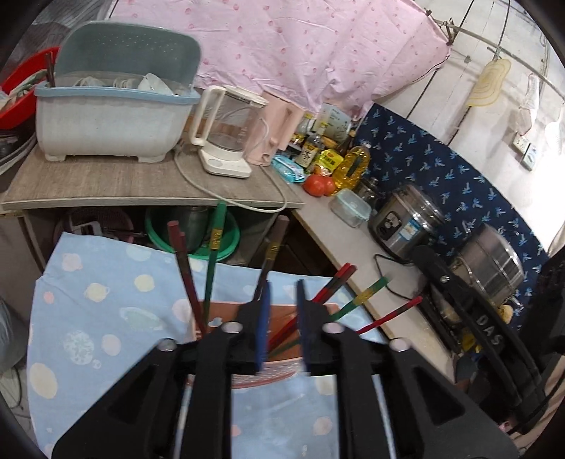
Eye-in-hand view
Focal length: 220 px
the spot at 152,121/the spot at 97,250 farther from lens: The spot at 152,121
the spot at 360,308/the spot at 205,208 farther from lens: The spot at 205,208
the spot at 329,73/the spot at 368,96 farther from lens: The spot at 368,96
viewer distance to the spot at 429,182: 846 mm
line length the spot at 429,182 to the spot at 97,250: 1197 mm
